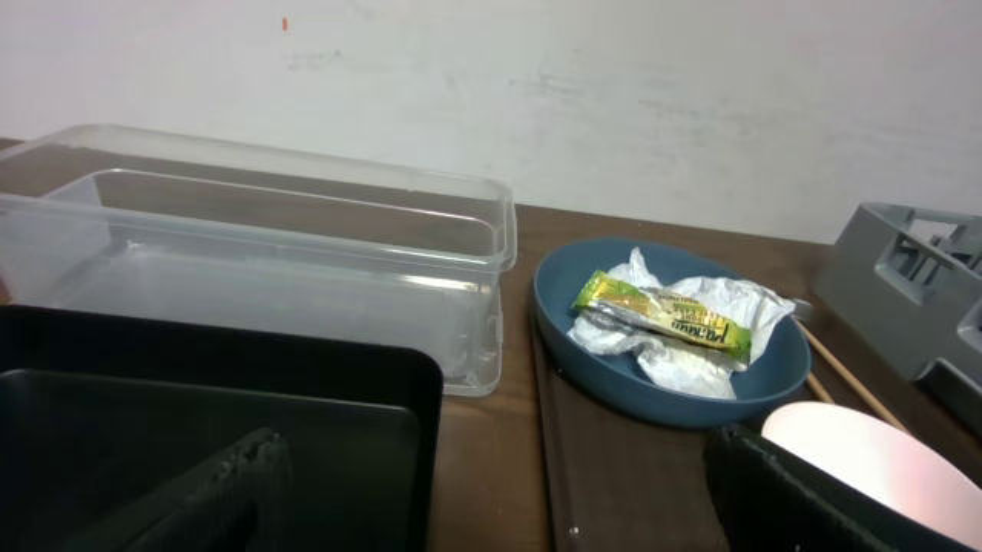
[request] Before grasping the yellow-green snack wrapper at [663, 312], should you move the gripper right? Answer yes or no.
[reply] Yes
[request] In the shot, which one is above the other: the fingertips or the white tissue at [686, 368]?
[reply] The white tissue at [686, 368]
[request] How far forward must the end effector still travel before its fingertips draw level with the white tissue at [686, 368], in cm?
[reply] 22.5cm
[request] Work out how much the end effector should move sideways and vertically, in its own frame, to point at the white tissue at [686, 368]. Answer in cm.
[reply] 13.9cm right, 14.7cm down
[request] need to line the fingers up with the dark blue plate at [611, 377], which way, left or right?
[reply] Right
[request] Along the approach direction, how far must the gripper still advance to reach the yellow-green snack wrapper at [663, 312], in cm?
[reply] 27.5cm
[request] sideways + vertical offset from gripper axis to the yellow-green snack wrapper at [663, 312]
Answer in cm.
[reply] 13.5cm right, 12.8cm down
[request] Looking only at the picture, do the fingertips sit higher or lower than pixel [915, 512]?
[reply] Higher
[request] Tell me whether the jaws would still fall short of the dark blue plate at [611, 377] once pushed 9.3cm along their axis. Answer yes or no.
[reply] Yes
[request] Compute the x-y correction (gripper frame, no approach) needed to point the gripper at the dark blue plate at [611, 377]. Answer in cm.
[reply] 7.3cm right, 12.3cm down
